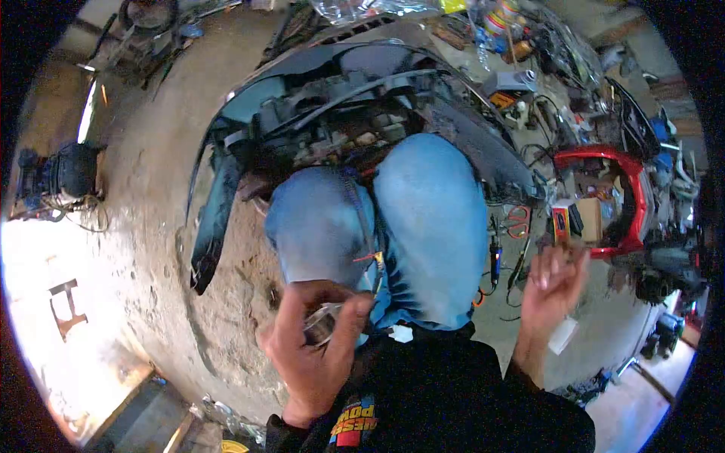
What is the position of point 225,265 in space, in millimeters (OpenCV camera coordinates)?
(-470, 130, 687)

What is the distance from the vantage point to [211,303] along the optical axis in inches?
28.49

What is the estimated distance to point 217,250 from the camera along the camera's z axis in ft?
0.638

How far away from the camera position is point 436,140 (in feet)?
0.631

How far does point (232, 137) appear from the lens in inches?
6.55

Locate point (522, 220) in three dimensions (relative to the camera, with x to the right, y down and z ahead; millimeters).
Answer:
(524, -23, 632)

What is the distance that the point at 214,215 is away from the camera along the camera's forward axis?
0.194m

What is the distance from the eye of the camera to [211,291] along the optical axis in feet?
2.336

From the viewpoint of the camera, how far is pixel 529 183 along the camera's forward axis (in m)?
0.607

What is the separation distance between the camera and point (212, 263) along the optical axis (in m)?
0.194

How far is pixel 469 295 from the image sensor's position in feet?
0.889
